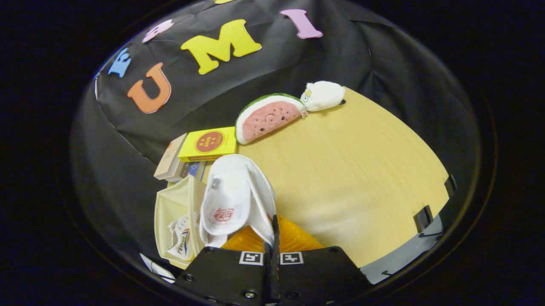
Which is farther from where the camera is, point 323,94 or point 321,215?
point 323,94

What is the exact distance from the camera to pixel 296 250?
0.236ft

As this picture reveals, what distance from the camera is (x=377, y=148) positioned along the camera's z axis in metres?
0.34

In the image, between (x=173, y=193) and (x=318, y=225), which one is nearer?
(x=318, y=225)

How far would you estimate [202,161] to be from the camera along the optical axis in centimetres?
55.1

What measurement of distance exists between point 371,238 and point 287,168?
0.33 metres

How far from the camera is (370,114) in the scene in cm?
43.8

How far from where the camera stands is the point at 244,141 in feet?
1.75

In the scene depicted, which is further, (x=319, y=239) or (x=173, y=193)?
(x=173, y=193)

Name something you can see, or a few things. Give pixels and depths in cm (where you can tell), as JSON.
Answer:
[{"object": "cream storage box", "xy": [170, 208], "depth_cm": 31.7}, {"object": "wooden table", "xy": [362, 170], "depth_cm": 31.9}, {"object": "watermelon plush", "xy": [268, 117], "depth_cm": 48.5}, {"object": "white plush", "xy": [322, 95], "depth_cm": 46.5}, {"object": "white shoe", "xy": [232, 197]}, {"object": "yellow carton", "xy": [208, 143], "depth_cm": 52.2}]

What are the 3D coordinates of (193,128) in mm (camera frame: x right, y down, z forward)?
(-506, -184, 706)

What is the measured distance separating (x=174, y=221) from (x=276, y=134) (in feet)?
1.76

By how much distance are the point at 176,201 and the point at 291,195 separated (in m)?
0.38

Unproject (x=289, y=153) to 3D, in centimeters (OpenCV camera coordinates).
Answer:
(4.4, -0.7, 45.4)

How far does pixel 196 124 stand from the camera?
0.70 m

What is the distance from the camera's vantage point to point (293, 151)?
0.45m

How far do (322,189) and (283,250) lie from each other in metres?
0.28

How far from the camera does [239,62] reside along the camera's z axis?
0.51 m
